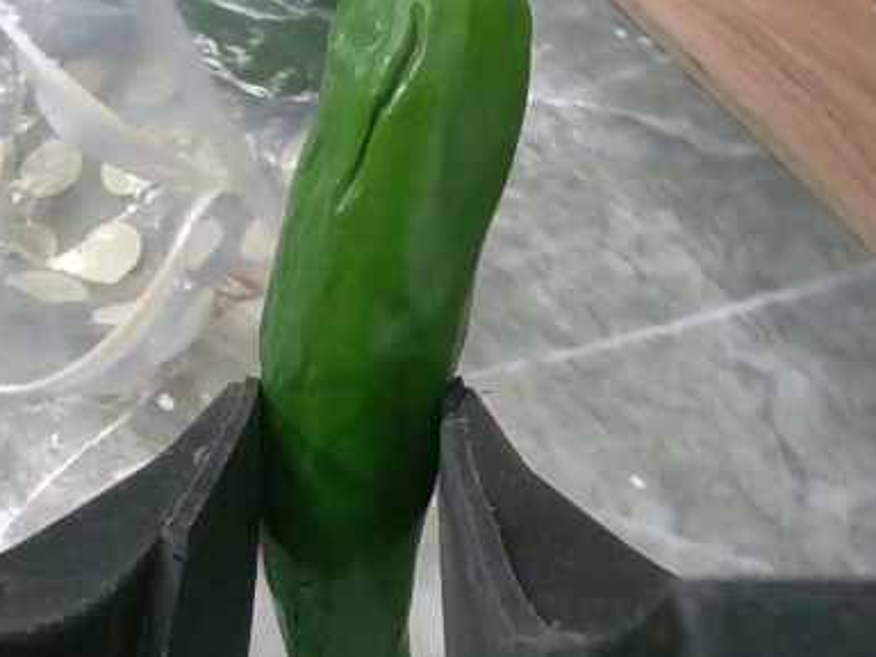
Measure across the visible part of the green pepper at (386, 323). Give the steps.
Real span ≈ 2.7 cm
Endpoints: (265, 311), (464, 331)
Span in the image = √((464 - 265)² + (331 - 311)²) = 200 px
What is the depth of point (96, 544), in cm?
8.5
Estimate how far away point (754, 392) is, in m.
0.32
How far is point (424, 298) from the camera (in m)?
0.13
